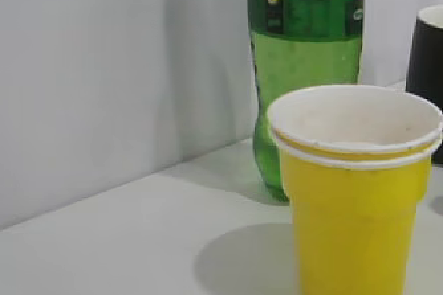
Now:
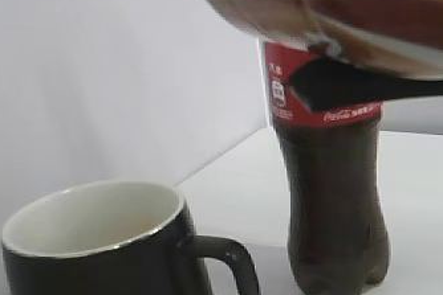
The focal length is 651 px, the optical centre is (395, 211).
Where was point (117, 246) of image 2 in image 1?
out of view
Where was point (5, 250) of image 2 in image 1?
[420, 23]
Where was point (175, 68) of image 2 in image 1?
out of view
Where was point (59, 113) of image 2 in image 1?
out of view
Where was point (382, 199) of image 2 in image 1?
out of view
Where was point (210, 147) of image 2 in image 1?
out of view
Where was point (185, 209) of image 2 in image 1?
out of view
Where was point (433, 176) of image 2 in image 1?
out of view
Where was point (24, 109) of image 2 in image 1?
out of view
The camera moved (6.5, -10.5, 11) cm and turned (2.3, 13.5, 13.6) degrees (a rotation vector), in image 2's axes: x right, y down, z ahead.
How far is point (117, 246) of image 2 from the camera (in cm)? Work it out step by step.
Match in image 1: out of view, so can't triangulate
Depth ~ 28.1 cm
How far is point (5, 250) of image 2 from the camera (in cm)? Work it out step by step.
Match in image 1: (420, 23)
Lens distortion: too large to triangulate
Depth ~ 28.4 cm
